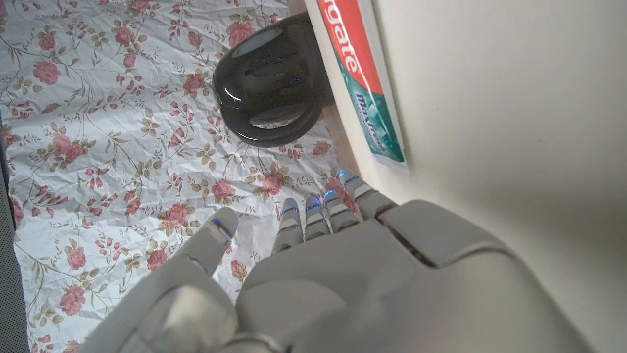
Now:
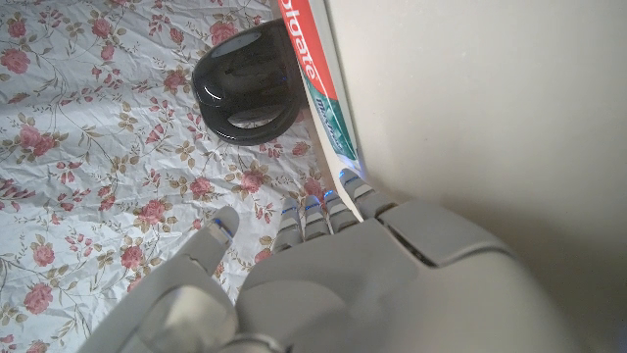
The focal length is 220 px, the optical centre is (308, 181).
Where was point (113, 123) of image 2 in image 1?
[136, 128]
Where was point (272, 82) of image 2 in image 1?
[295, 81]
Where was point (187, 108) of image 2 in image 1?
[207, 111]
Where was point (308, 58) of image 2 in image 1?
[348, 48]
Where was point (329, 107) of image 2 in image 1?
[372, 103]
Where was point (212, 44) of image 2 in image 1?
[229, 45]
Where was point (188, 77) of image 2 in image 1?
[207, 80]
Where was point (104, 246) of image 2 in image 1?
[131, 250]
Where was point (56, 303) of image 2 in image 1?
[88, 305]
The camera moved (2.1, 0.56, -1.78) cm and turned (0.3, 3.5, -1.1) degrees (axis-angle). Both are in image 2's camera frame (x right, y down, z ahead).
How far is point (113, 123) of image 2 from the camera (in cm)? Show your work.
In image 1: (136, 128)
Lens distortion: small
With the camera's turn undone = (136, 128) rotated by (-0.3, -3.5, 1.1) degrees = (115, 123)
Disparity in x = 115 - 113 = 2 px, too small to triangulate
Depth: about 57.5 cm
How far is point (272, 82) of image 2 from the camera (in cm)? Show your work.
In image 1: (295, 81)
Lens distortion: small, but non-square pixels can throw off triangulation
Depth: about 39.3 cm
